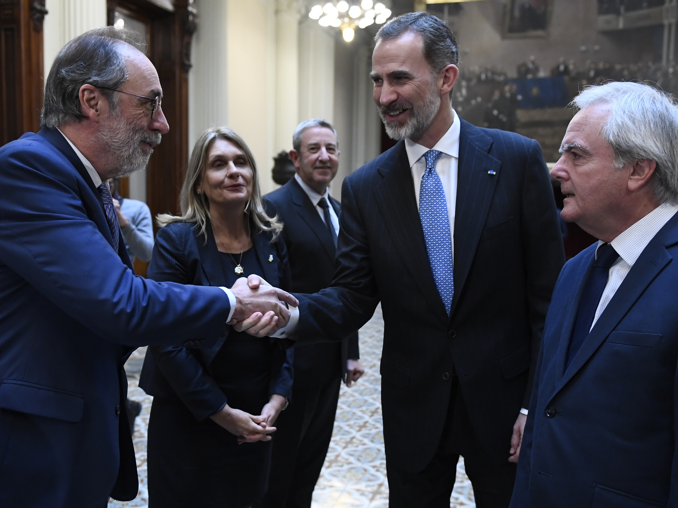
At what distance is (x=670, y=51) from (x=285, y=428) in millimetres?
11169

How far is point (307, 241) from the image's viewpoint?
342cm

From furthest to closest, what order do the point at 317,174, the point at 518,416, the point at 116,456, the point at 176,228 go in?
the point at 317,174, the point at 176,228, the point at 518,416, the point at 116,456

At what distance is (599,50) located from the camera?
11.8 meters

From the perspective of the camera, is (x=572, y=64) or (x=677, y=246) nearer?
(x=677, y=246)

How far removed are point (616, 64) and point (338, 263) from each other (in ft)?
36.3

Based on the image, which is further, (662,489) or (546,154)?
(546,154)

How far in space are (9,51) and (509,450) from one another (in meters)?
5.23

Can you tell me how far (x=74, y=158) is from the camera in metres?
1.79

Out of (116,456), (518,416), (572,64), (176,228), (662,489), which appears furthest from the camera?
(572,64)

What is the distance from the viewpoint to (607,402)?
1.45m

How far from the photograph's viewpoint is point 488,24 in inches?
487

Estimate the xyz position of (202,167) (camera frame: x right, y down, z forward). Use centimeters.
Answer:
(-58, -37, 279)

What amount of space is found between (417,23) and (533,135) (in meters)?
10.7

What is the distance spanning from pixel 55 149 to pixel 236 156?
1.12 metres

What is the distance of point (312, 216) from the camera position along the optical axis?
11.6 feet

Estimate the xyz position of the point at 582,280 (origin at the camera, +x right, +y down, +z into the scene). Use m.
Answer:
(0.63, 0.07, 1.67)

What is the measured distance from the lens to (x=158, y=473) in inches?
96.4

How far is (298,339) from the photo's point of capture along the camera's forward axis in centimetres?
241

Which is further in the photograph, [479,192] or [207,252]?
[207,252]

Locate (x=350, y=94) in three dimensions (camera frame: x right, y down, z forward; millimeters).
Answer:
(258, -3507, 14412)

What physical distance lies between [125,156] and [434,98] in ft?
3.38

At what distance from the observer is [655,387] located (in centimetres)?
139
